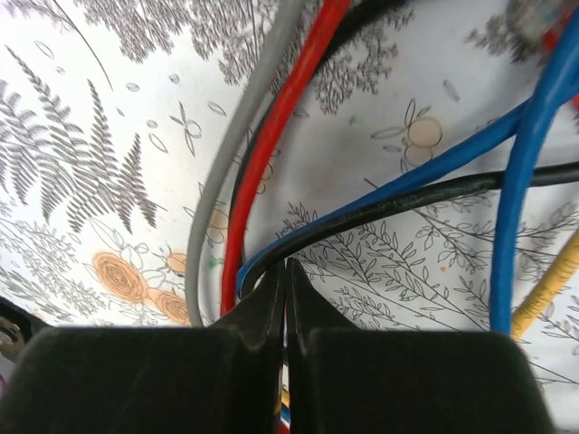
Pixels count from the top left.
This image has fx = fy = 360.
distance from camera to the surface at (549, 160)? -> 10 cm
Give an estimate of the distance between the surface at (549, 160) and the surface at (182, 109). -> 12 cm
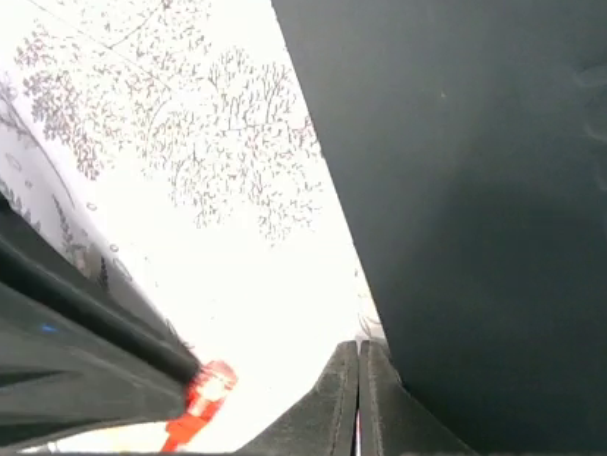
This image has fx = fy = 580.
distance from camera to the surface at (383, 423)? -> 9 cm
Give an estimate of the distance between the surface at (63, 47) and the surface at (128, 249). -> 6 cm
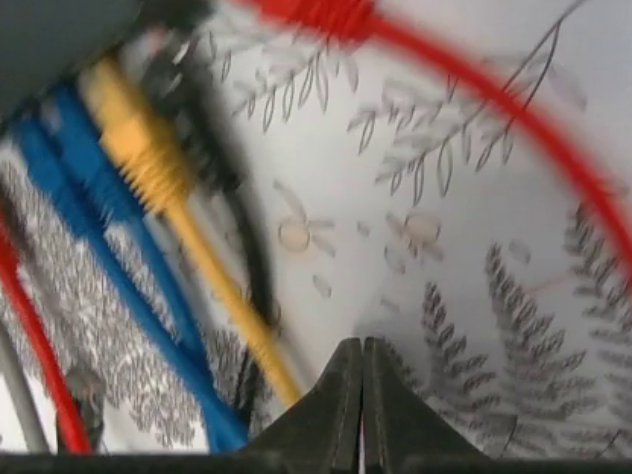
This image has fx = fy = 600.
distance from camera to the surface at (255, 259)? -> 16 cm
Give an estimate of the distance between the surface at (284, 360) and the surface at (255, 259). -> 3 cm
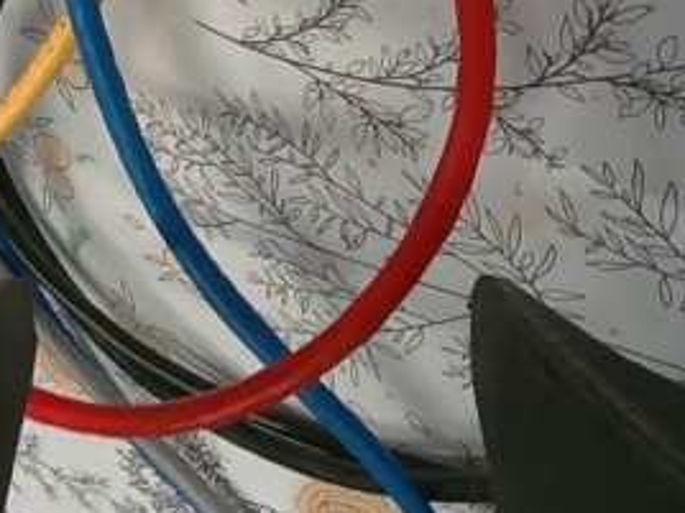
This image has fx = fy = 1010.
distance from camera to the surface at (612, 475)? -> 9 cm
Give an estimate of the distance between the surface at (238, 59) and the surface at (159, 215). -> 4 cm
